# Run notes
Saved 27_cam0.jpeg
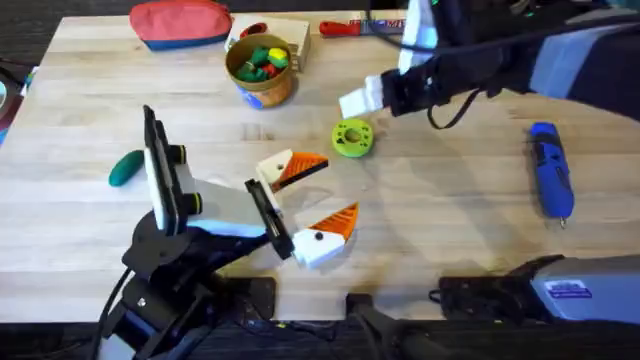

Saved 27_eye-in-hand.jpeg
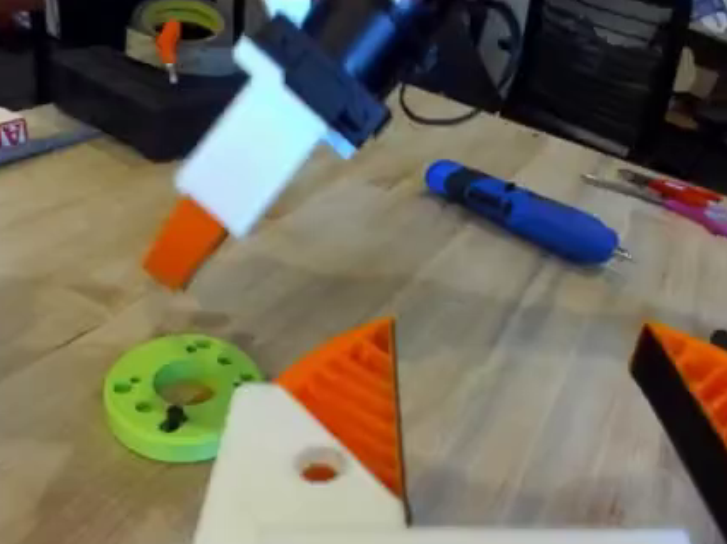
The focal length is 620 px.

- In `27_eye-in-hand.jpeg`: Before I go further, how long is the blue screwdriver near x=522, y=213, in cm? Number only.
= 21
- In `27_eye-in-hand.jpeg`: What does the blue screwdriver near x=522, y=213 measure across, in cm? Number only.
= 5
